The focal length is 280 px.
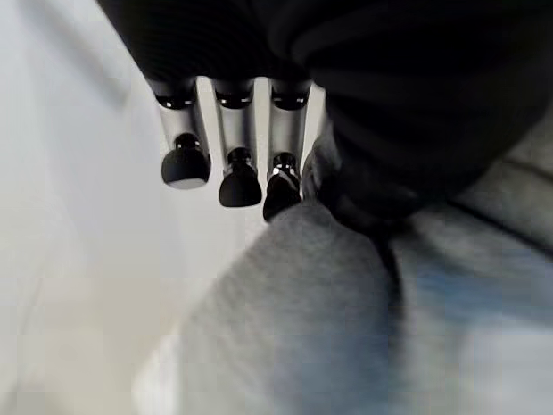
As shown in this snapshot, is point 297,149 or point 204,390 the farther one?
point 297,149

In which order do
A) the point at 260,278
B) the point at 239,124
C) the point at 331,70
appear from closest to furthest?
the point at 331,70
the point at 260,278
the point at 239,124

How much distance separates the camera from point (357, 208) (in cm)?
8.6

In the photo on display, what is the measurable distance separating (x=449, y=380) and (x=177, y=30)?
0.127m

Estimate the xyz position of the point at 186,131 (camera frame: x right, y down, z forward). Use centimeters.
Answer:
(-4.1, -3.4, 13.0)

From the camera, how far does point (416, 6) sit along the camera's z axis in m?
0.047

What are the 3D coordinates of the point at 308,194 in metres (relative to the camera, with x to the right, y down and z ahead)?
(0.013, -0.005, 0.116)

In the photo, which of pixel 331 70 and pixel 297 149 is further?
pixel 297 149

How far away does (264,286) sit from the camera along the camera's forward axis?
0.262 ft

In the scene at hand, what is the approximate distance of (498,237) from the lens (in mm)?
106

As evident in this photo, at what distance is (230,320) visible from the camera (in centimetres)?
7.2

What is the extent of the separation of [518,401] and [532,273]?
0.044 m

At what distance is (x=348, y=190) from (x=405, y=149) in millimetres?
24

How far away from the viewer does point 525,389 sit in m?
0.066

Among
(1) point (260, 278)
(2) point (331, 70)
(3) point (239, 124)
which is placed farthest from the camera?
(3) point (239, 124)

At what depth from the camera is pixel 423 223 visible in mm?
82

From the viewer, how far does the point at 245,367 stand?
65 mm

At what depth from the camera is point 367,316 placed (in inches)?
3.82

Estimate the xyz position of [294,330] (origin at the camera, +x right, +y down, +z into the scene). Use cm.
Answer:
(0.6, 4.3, 9.5)

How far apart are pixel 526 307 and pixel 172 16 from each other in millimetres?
134

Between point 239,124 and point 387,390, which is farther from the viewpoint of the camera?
point 239,124
